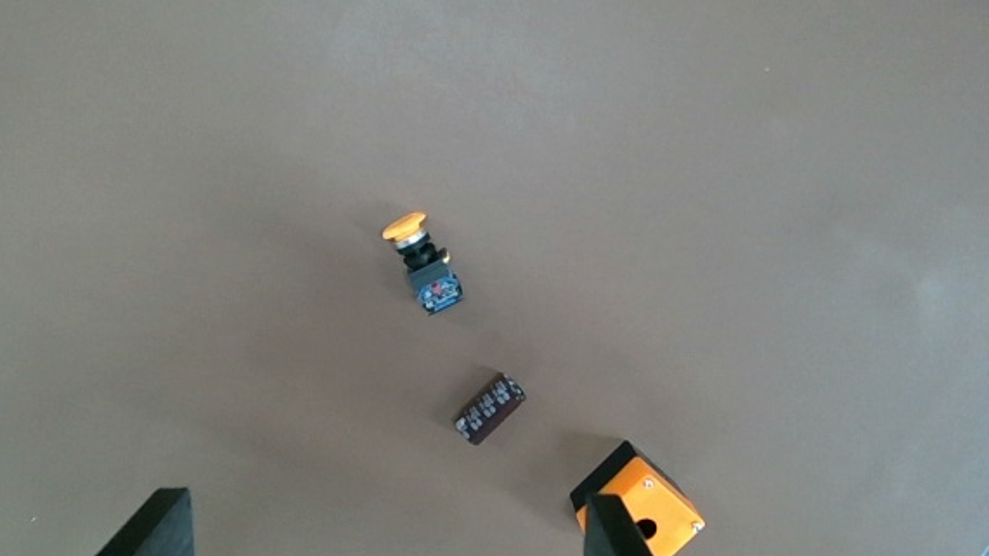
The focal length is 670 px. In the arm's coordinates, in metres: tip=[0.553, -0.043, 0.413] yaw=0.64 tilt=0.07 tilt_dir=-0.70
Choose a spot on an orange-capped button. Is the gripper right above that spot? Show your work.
Orange-capped button: pixel (421, 260)
Going straight down, the gripper lands at: (413, 254)
Error right in the image ≈ 0.006 m
Error up in the image ≈ -0.006 m
Image right, in the arm's axes = (cos(yaw), sin(yaw)) = (cos(0.64), sin(0.64)) = (0.802, 0.597)
Image up, in the arm's axes = (-sin(yaw), cos(yaw)) = (-0.597, 0.802)
Move = error right × image right + error up × image up = 0.006 × (0.802, 0.597) + (-0.006) × (-0.597, 0.802) = (0.008, -0.001) m
Goal = tip + move = (0.553, -0.043) + (0.008, -0.001) = (0.561, -0.044) m
Distance to move = √(0.008² + (-0.001)²) = 0.008 m
Lined up (within 0.02 m)? 0.008 < 0.02, so yes
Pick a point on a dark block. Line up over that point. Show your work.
Dark block: pixel (489, 407)
Going straight down, the gripper lands at: (413, 254)
Error right in the image ≈ 0.062 m
Error up in the image ≈ -0.135 m
Image right, in the arm's axes = (cos(yaw), sin(yaw)) = (cos(0.64), sin(0.64)) = (0.802, 0.597)
Image up, in the arm's axes = (-sin(yaw), cos(yaw)) = (-0.597, 0.802)
Move = error right × image right + error up × image up = 0.062 × (0.802, 0.597) + (-0.135) × (-0.597, 0.802) = (0.130, -0.071) m
Goal = tip + move = (0.553, -0.043) + (0.130, -0.071) = (0.683, -0.114) m
Distance to move = √(0.130² + (-0.071)²) = 0.148 m
Lined up before moving (within 0.02 m)? 0.148 ≥ 0.02, so no
